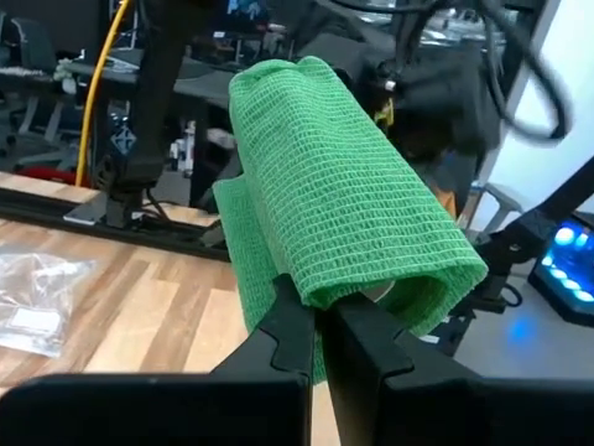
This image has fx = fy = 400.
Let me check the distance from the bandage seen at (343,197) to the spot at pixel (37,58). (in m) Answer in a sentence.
The estimated distance from the spot at pixel (37,58) to the bandage seen at (343,197) is 3.070 m.
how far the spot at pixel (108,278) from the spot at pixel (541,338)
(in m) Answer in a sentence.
distance from the spot at pixel (108,278) to the spot at pixel (541,338) is roughly 2.263 m
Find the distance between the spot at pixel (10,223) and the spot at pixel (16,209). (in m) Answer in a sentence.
The 3D distance between the spot at pixel (10,223) and the spot at pixel (16,209) comes to 0.025 m.
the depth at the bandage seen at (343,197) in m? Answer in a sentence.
The scene depth at the bandage seen at (343,197) is 0.104 m.
